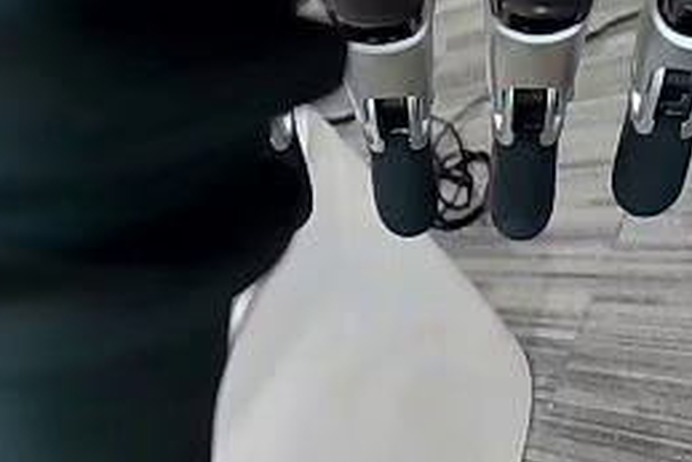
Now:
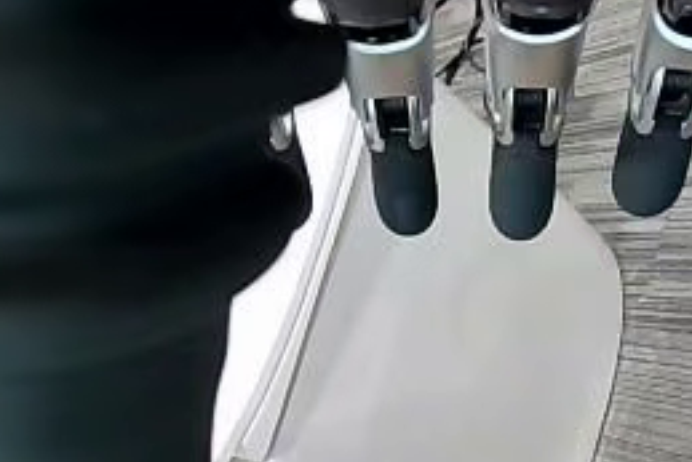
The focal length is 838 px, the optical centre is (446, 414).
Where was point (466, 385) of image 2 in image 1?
out of view
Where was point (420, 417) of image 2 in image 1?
out of view
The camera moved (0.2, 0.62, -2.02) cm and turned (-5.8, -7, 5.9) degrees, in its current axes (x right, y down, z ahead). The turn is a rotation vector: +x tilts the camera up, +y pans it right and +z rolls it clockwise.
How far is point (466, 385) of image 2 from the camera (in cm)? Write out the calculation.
In image 1: out of view, so can't triangulate
Depth by eye: about 71.9 cm
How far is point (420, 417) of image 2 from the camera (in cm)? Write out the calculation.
In image 1: out of view, so can't triangulate
Depth by eye: about 69.5 cm
